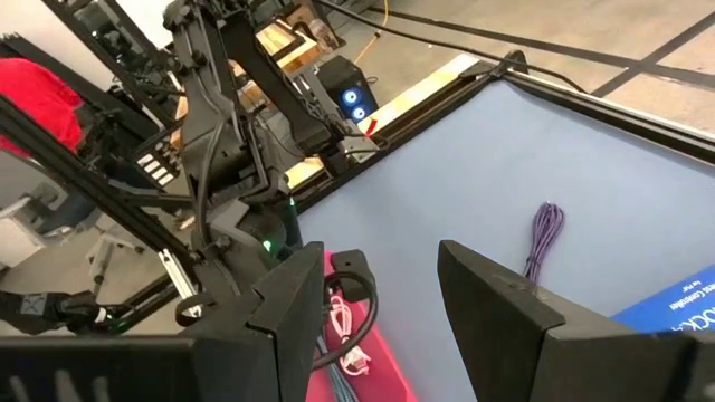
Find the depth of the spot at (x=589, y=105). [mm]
554 mm
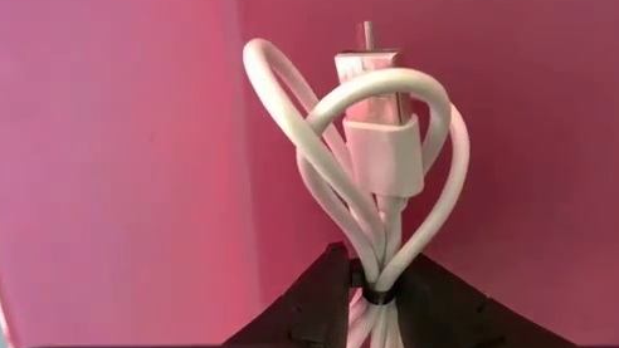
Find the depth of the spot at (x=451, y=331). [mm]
63 mm
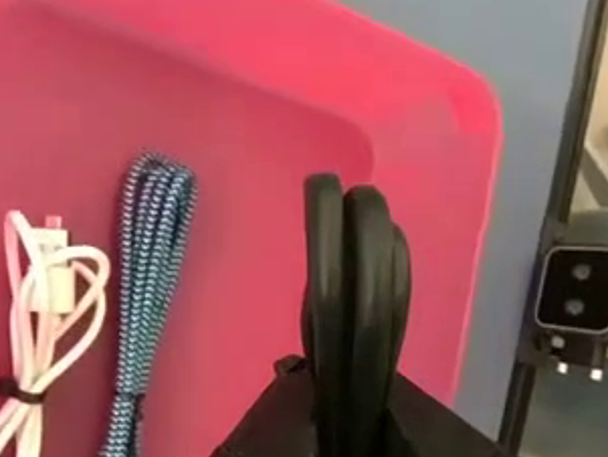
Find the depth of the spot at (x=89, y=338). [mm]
217 mm
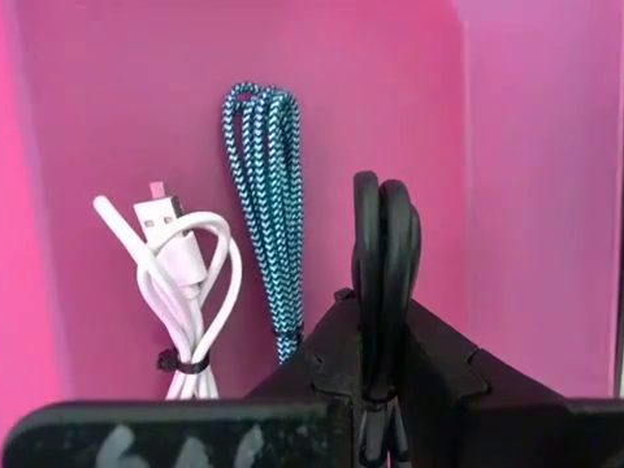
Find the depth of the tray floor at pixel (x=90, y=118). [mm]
136 mm
